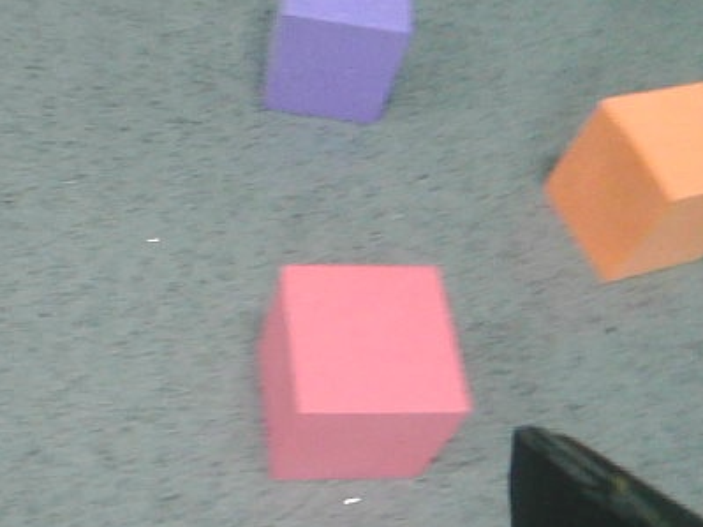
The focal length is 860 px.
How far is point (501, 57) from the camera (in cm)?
49.1
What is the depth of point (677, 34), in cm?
52.3
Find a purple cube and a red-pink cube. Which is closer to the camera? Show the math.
Purple cube: at (342, 25), depth ≈ 39.9 cm
Red-pink cube: at (367, 395), depth ≈ 29.1 cm
Compare the depths: 29.1 < 39.9
Answer: red-pink cube
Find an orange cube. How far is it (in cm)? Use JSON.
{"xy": [665, 168], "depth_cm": 37.0}
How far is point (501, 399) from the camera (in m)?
0.368
